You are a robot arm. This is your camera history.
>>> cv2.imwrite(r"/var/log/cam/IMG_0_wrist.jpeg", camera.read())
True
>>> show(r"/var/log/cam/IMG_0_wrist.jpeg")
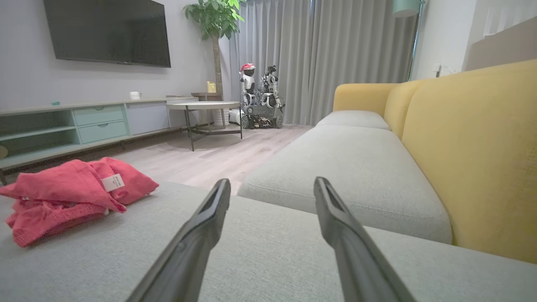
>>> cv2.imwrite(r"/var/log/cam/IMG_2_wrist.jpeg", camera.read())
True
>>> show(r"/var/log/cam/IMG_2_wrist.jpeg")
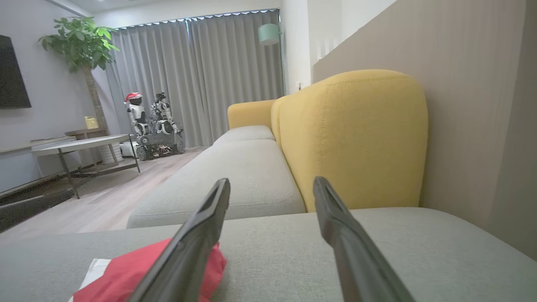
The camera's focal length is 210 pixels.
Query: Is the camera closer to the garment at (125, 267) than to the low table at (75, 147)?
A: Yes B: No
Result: A
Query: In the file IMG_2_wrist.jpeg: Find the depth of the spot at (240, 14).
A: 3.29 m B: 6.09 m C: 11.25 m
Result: A
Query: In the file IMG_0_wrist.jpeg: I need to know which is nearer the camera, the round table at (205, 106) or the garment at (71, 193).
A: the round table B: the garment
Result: B
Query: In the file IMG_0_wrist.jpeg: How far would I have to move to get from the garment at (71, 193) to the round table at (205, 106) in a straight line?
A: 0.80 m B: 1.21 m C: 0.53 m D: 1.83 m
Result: D
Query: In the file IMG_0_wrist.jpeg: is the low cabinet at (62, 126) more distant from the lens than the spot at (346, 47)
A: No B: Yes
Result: A
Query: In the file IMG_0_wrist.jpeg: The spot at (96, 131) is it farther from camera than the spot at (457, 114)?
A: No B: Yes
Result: B
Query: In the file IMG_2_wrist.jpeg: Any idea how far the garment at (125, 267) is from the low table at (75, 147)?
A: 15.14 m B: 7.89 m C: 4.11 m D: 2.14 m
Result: D
